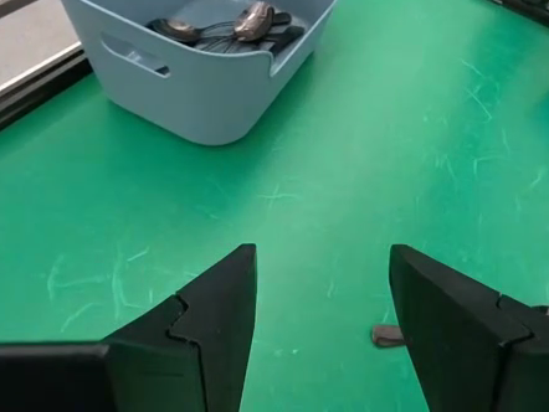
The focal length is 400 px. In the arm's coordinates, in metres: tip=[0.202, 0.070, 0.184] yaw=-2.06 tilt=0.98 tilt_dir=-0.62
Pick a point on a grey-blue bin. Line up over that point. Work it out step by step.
Grey-blue bin: at (206, 99)
Going straight down, the gripper lands at: (250, 387)
Error right in the image ≈ -0.050 m
Error up in the image ≈ 0.185 m
Image right, in the arm's axes = (cos(yaw), sin(yaw)) = (cos(-2.06), sin(-2.06)) = (-0.470, -0.883)
Image up, in the arm's axes = (-sin(yaw), cos(yaw)) = (0.883, -0.470)
Move = error right × image right + error up × image up = -0.050 × (-0.470, -0.883) + 0.185 × (0.883, -0.470) = (0.187, -0.043) m
New position = tip + move = (0.202, 0.070) + (0.187, -0.043) = (0.389, 0.027) m
Distance to move = √(0.187² + (-0.043)²) = 0.192 m
Already lined up (within 0.02 m)? 0.192 ≥ 0.02, so no
